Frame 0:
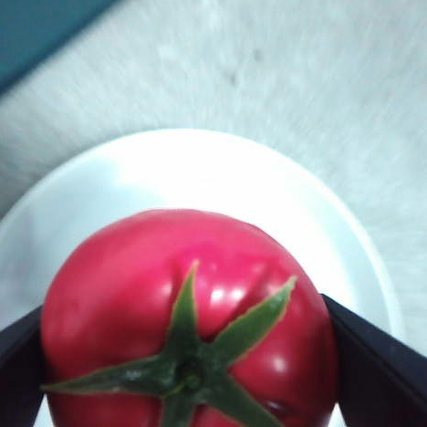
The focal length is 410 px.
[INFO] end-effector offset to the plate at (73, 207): 2.2 in left; 0.1 in up; 3.0 in forward
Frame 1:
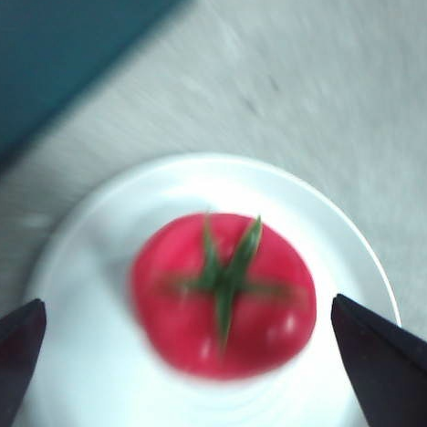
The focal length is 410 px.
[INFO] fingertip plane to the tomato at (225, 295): 1.4 in
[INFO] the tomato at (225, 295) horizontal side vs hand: Right
